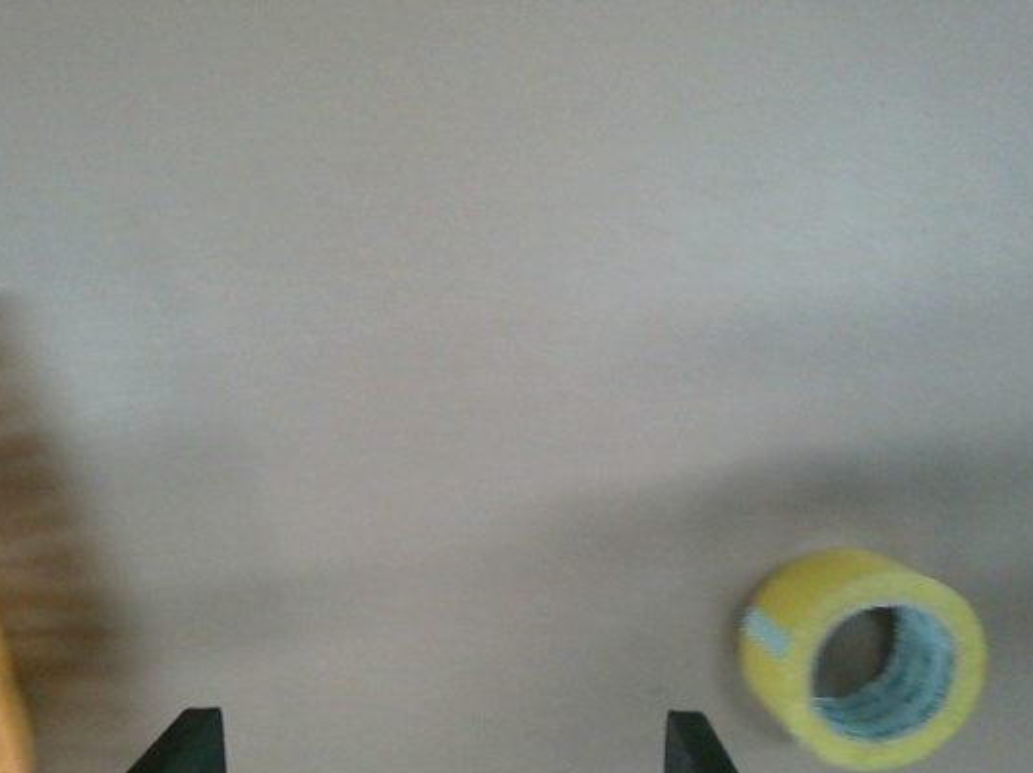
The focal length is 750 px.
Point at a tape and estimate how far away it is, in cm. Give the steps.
Position in the image: (908, 710)
Edges: (750, 605), (968, 714)
Size in the image = √((968 − 750)² + (714 − 605)²) = 244 px
Real size ≈ 12.2 cm
Distance from the camera = focal length × real size ÷ size in the image = 750 × 12.2 ÷ 244 = 37.5 cm
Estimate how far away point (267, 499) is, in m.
0.391
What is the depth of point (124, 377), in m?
0.375
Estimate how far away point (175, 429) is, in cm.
38.1
